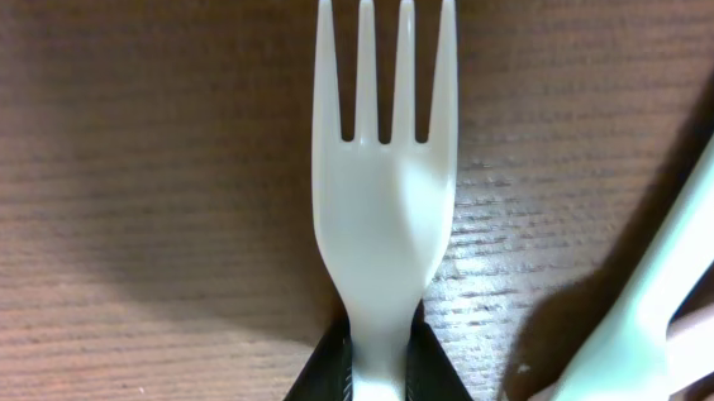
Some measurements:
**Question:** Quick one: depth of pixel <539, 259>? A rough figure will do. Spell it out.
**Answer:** nine centimetres

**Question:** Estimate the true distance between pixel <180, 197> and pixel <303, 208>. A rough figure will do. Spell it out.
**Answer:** two centimetres

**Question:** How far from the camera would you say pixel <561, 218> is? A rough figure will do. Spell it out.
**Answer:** eight centimetres

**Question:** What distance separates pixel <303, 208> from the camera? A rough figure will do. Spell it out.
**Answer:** eight centimetres

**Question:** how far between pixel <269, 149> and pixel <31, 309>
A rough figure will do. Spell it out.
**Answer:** six centimetres

